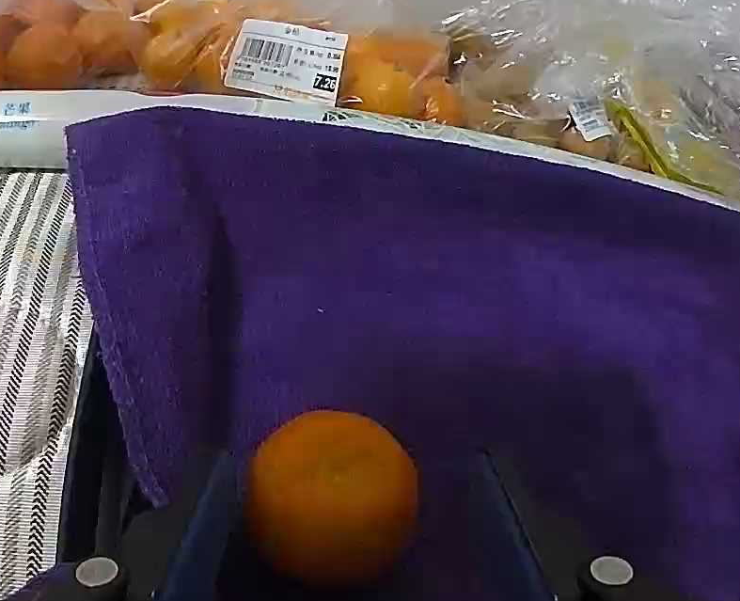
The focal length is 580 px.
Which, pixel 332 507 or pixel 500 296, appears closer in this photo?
pixel 332 507

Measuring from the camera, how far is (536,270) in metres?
0.227

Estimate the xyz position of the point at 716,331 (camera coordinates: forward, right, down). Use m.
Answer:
(0.234, 0.161, 0.014)

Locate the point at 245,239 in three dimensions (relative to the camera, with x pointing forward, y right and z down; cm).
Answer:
(19.4, -4.2, -2.1)

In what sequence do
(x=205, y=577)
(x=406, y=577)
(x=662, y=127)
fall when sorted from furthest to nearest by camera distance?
(x=662, y=127), (x=406, y=577), (x=205, y=577)

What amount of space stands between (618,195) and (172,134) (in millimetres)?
184

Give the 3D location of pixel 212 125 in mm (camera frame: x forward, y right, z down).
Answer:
(189, -54, -61)

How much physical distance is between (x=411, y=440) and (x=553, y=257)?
11.2 centimetres

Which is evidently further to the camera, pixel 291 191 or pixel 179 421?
pixel 291 191

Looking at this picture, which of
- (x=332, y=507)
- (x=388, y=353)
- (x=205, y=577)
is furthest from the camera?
(x=388, y=353)

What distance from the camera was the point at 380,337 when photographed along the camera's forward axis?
186mm

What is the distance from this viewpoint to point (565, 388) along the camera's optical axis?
0.191m

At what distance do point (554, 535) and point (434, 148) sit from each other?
162 mm

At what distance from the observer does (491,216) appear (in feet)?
0.742

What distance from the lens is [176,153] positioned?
176 millimetres

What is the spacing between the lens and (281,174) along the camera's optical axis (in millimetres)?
199

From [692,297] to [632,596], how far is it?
21.7 cm

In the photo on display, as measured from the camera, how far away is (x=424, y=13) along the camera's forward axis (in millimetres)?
276

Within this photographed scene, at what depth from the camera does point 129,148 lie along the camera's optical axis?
0.547ft

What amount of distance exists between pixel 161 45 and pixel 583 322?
233mm

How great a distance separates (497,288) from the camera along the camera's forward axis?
215 mm
